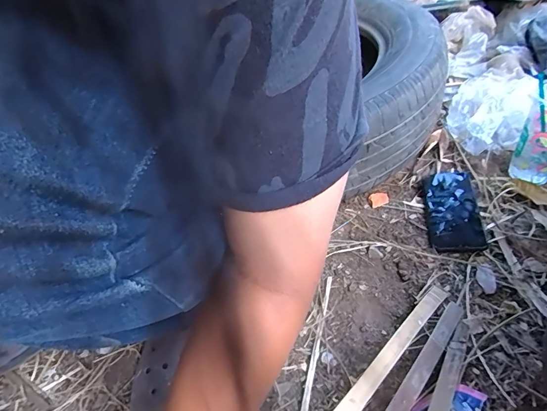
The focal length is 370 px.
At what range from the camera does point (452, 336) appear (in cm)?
43.7

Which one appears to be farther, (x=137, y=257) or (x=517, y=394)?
(x=517, y=394)

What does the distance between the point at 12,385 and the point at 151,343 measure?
196mm

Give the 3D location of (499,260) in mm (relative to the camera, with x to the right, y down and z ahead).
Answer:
(324, 79, 531)

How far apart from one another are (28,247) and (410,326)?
422 millimetres

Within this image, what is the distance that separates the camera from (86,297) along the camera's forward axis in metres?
0.147

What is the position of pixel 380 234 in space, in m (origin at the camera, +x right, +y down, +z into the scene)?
(0.171, 0.046, 0.592)

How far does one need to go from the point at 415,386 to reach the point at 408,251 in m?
0.215

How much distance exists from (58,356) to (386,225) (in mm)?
517

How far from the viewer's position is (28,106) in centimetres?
12.6

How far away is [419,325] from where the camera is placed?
0.445 meters

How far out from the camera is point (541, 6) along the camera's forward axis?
3.978 feet

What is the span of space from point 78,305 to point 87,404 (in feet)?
1.269

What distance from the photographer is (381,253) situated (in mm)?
558

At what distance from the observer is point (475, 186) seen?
0.642m

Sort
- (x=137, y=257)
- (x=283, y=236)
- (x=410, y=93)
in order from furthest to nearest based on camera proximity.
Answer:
(x=410, y=93)
(x=283, y=236)
(x=137, y=257)

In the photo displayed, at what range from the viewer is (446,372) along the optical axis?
1.318ft

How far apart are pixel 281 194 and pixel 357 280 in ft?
1.268

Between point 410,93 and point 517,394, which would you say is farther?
point 410,93

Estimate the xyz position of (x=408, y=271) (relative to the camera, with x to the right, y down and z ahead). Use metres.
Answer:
(0.192, 0.094, 0.525)

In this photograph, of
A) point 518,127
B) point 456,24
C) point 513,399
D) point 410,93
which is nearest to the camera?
point 513,399

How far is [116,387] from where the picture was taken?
18.13 inches

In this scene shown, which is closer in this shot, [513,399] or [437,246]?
[513,399]
